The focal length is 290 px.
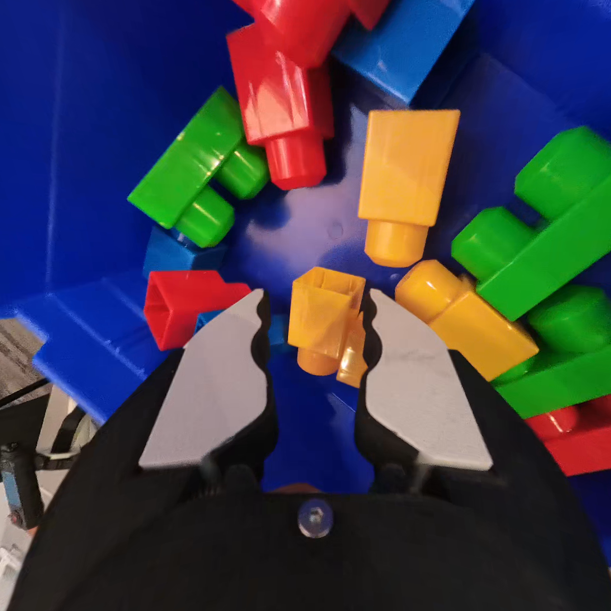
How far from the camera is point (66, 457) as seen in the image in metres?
0.461

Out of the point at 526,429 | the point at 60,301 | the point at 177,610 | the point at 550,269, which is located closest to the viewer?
the point at 177,610

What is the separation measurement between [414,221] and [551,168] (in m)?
0.046

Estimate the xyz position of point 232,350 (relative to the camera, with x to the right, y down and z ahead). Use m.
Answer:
(-0.022, 0.014, 0.091)

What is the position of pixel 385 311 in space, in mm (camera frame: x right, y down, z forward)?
(31, 3, 108)

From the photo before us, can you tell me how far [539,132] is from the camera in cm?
11.3

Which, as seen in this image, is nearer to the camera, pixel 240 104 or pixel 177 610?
pixel 177 610

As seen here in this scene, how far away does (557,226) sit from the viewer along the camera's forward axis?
3.80 inches

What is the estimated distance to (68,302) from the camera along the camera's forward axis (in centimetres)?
15.8

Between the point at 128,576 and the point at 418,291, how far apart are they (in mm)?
122

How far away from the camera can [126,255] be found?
0.180 meters

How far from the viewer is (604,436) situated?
11.4 centimetres

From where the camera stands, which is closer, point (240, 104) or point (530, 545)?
point (530, 545)

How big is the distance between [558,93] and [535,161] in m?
0.026

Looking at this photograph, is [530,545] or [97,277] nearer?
[530,545]

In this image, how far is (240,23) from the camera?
131 millimetres

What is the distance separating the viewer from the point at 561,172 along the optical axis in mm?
95

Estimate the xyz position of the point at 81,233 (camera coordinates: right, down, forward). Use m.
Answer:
(-0.109, -0.035, 0.149)

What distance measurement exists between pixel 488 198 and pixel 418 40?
6.8cm

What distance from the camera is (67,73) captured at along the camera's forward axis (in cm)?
10.5

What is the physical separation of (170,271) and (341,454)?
0.146 m

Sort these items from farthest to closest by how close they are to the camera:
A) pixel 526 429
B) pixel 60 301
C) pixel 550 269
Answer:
pixel 60 301 > pixel 550 269 > pixel 526 429

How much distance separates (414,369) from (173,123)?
0.154m
